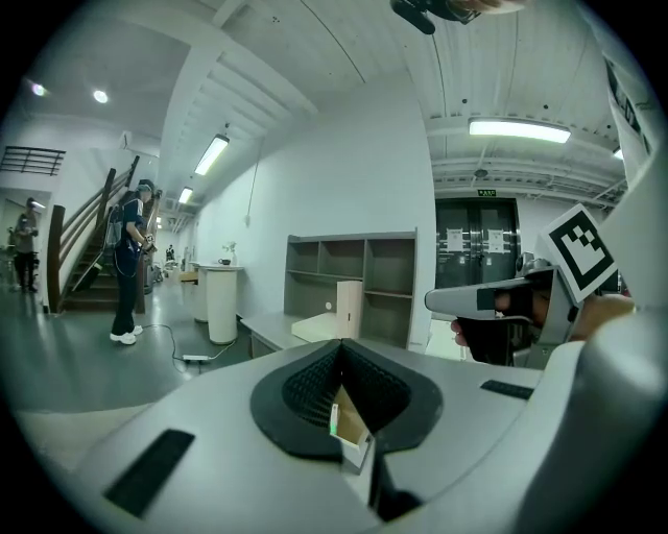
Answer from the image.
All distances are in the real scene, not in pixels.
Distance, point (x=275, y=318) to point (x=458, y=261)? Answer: approximately 3.4 metres
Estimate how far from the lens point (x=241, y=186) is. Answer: approximately 1.9 metres
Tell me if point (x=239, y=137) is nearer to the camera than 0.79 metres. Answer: no
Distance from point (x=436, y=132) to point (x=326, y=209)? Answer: approximately 1.7 metres
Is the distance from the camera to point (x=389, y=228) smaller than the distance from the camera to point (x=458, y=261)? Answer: yes
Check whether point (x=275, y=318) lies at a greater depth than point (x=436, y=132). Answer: no
